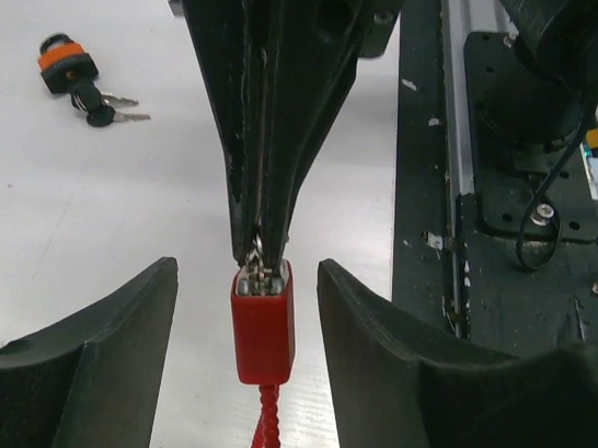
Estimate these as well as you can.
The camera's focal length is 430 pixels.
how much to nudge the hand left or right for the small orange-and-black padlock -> 6.3 in to the left, roughly.
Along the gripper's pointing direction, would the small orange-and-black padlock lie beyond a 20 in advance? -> No.
